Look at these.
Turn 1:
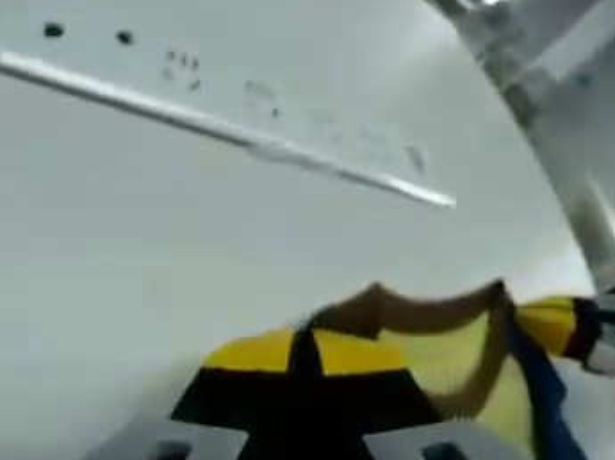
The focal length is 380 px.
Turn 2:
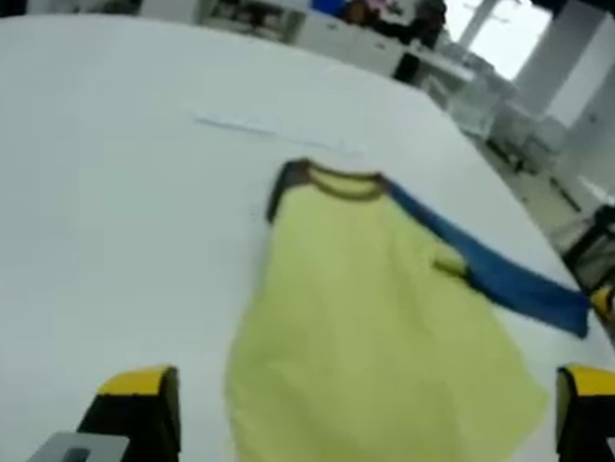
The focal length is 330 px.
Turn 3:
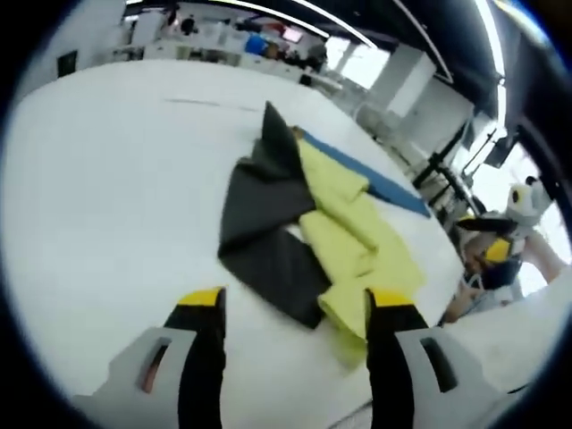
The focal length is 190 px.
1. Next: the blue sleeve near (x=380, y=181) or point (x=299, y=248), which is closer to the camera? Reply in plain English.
It's point (x=299, y=248).
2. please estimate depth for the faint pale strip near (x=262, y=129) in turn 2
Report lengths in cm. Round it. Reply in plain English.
Estimated at 51 centimetres.
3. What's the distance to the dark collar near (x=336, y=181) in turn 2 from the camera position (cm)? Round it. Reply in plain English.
Its depth is about 46 centimetres.
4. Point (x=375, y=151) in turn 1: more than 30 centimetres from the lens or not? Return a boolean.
false
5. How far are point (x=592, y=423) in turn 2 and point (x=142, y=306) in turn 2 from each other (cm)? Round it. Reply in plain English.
The distance is about 29 centimetres.
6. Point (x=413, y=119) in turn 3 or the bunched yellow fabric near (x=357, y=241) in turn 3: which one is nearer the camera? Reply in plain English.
The bunched yellow fabric near (x=357, y=241) in turn 3 is the nearer one.
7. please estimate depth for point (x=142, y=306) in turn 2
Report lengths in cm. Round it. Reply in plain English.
Looks like 25 centimetres.
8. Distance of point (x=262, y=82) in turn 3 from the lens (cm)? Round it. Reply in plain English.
Roughly 64 centimetres from the viewpoint.
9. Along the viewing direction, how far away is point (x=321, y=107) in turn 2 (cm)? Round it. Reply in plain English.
That's 65 centimetres.
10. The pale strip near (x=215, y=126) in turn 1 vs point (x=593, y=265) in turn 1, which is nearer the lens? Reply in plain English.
Pretty sure it's the pale strip near (x=215, y=126) in turn 1.
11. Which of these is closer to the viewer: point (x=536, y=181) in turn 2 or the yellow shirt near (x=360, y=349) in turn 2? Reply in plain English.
The yellow shirt near (x=360, y=349) in turn 2 is in front.
